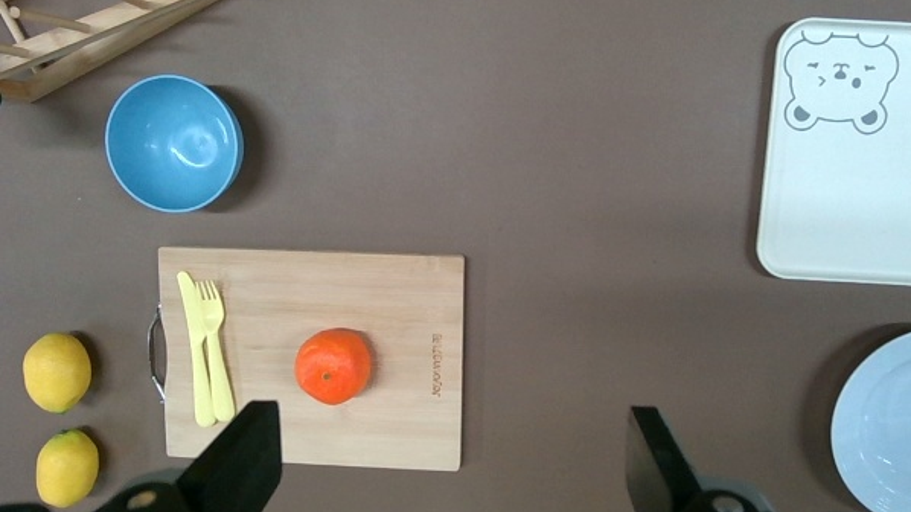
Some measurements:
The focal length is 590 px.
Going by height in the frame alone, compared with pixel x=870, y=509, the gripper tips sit higher.
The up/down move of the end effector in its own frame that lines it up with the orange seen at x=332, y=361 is 11.8 centimetres down.
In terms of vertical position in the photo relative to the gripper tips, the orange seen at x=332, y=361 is further up.
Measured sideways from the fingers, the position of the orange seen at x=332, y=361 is 14.7 centimetres left.
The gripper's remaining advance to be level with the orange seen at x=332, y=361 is 40.7 centimetres.
